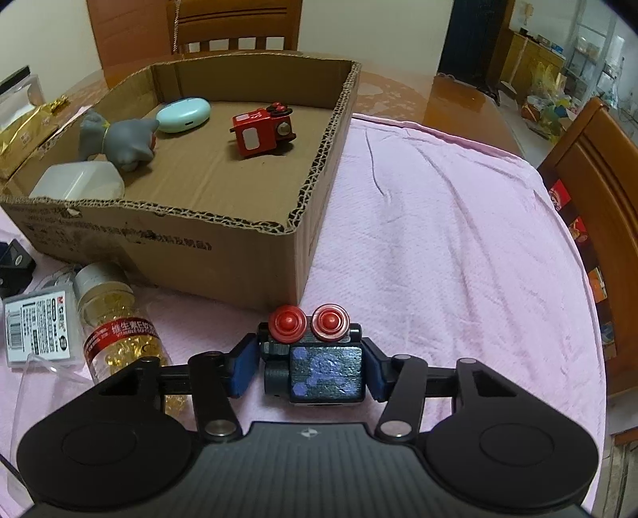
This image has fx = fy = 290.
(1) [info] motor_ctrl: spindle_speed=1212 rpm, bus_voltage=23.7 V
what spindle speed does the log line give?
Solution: the log gives a spindle speed of 1212 rpm.
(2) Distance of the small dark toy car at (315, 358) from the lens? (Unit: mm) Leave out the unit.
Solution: 121
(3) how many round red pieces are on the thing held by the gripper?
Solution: there are two round red pieces on it.
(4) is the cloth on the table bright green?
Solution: no, the cloth is a pale pink.
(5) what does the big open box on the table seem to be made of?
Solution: it looks like corrugated cardboard.
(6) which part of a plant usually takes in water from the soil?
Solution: the roots
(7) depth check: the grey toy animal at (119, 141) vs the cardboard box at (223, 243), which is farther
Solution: grey toy animal
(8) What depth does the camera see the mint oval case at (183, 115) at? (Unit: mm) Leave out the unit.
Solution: 242
